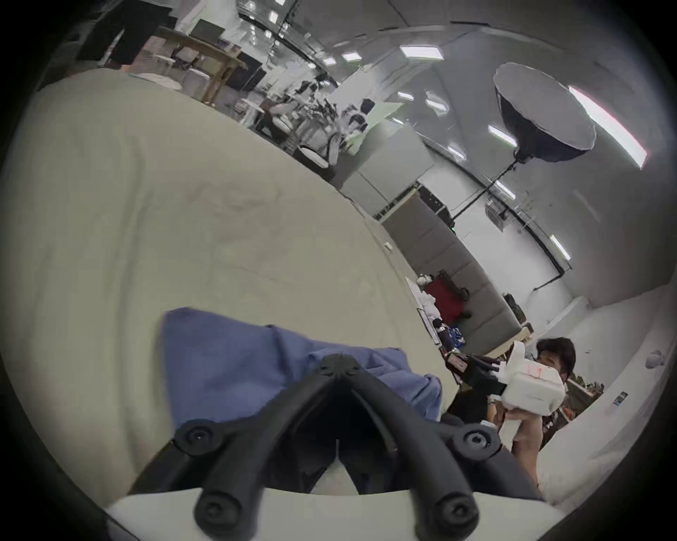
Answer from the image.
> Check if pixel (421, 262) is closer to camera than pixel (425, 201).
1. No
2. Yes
2.
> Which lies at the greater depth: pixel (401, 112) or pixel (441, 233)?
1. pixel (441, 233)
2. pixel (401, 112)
2.
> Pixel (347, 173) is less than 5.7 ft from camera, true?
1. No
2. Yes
1.
